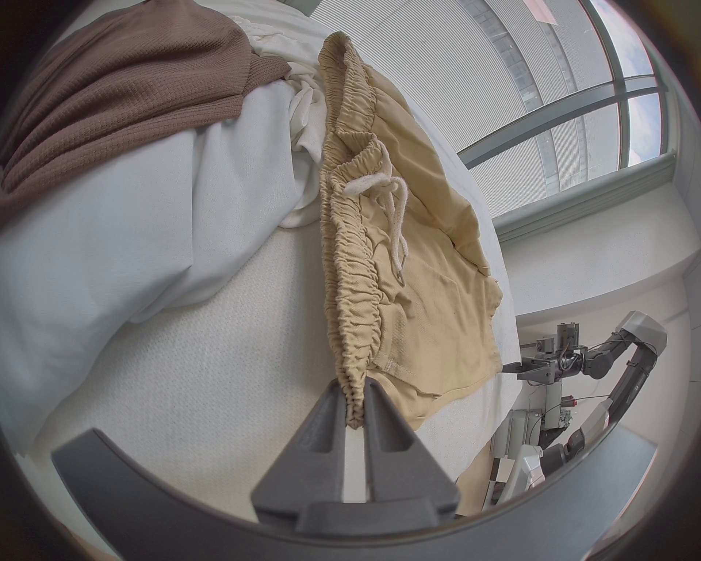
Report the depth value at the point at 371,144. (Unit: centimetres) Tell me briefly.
The estimated depth of the point at 371,144 from the camera is 10.8 centimetres.

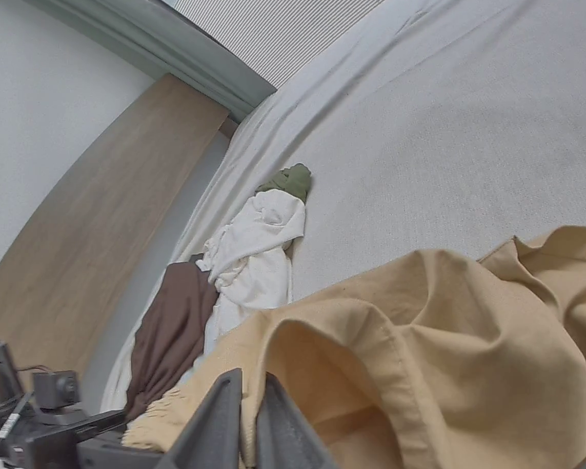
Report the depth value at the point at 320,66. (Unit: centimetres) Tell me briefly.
The estimated depth of the point at 320,66 from the camera is 79.3 centimetres.

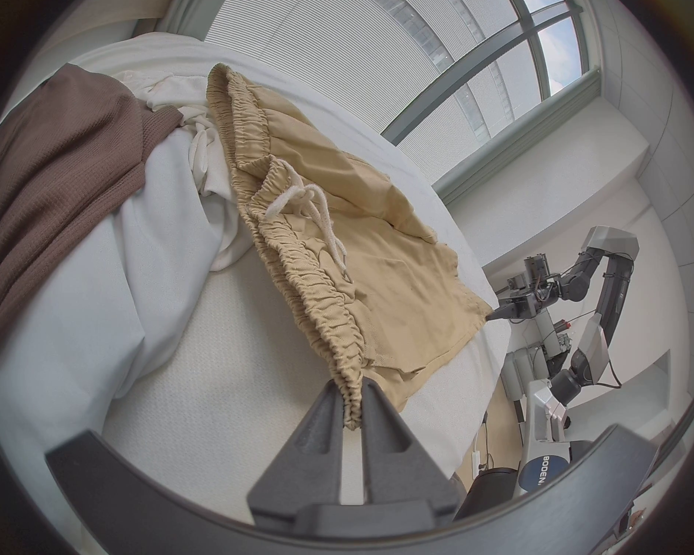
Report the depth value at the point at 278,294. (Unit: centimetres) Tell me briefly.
The estimated depth of the point at 278,294 from the camera is 14.2 centimetres.

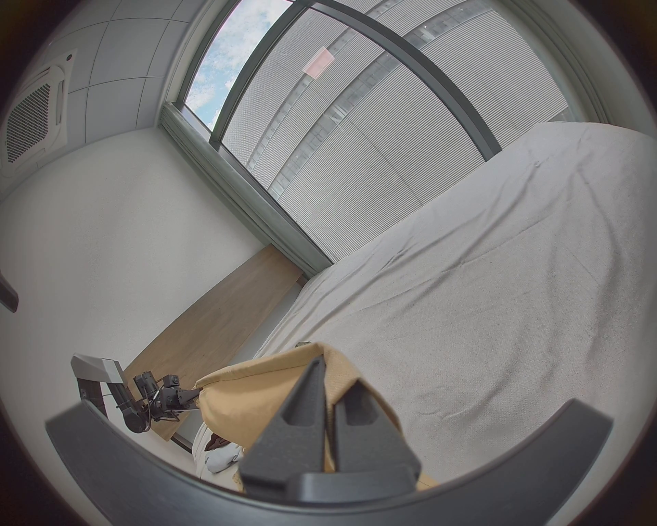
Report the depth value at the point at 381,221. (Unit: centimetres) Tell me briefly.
The estimated depth of the point at 381,221 from the camera is 116.9 centimetres.

